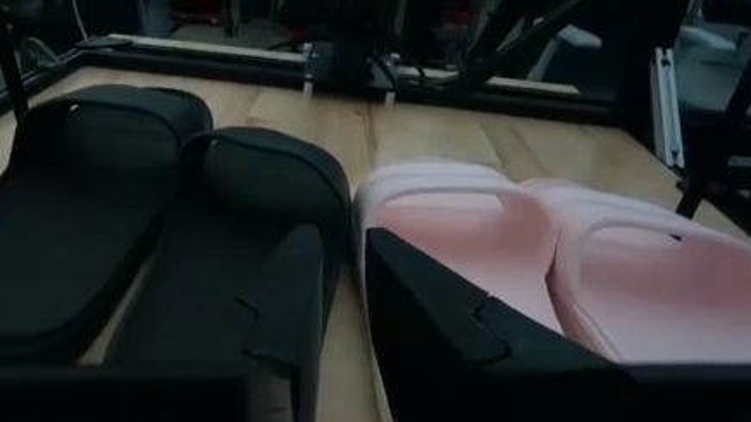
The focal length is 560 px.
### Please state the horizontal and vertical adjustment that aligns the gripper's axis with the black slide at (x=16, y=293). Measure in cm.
13.9 cm left and 9.0 cm down.

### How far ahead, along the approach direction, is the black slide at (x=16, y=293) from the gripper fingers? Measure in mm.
125 mm.

